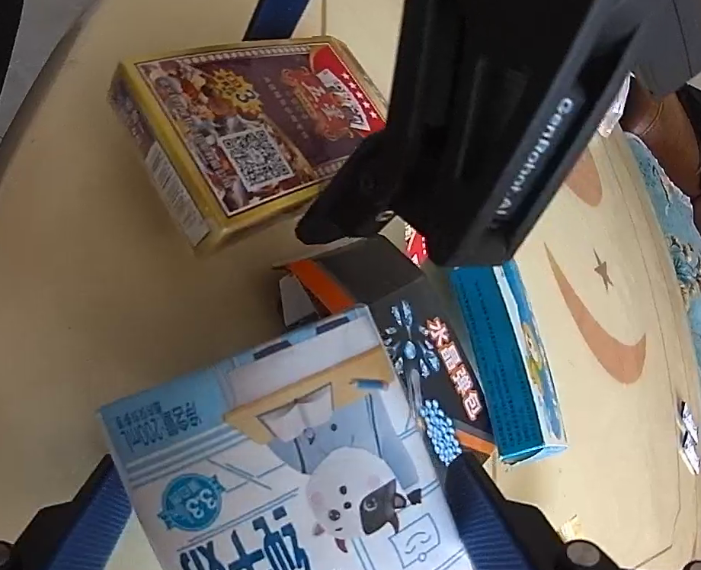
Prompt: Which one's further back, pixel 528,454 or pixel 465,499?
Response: pixel 528,454

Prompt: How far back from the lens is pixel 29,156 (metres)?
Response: about 0.125 m

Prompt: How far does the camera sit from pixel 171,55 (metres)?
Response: about 0.118 m

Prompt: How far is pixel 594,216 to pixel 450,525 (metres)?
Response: about 0.402 m

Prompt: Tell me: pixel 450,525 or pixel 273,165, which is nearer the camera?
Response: pixel 450,525

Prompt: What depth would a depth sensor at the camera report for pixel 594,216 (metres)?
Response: about 0.416 m

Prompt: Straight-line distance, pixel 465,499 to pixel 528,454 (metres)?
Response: about 0.065 m

